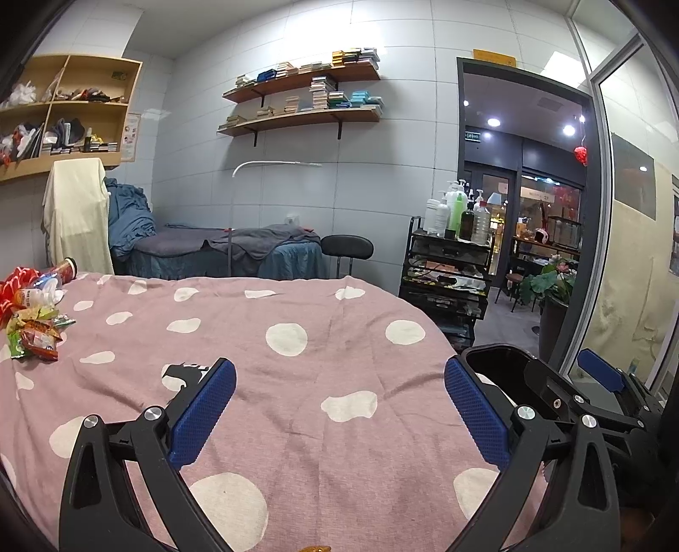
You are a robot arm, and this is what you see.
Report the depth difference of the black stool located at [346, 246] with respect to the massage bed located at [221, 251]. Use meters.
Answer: 0.43 meters.
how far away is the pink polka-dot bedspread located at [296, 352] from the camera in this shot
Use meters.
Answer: 0.39 meters.
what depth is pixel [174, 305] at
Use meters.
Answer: 0.49 meters.
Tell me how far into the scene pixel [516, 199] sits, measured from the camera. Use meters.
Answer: 3.51 meters.
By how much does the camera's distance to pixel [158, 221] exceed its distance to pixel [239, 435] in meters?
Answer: 2.13 meters.
